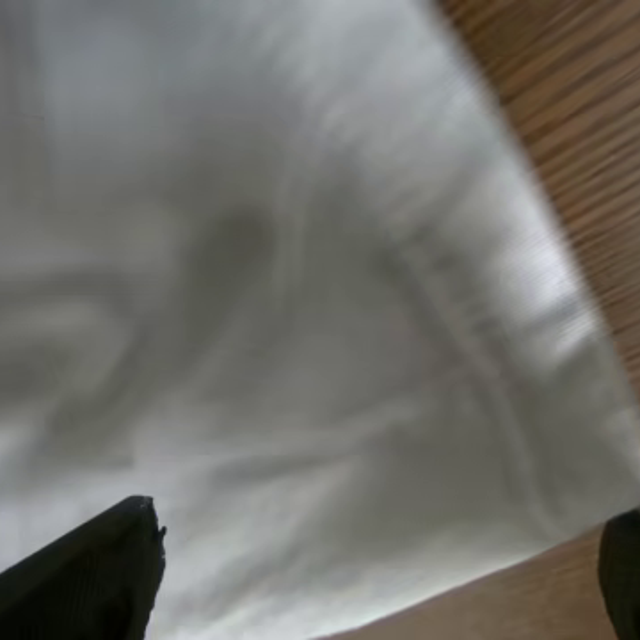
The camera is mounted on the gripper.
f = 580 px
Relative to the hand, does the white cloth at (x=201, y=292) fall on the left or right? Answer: left
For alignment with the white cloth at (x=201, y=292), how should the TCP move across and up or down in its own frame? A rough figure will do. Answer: left 0.03 meters; up 0.03 meters
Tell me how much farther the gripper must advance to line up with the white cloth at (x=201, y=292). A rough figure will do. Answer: 0.02 meters
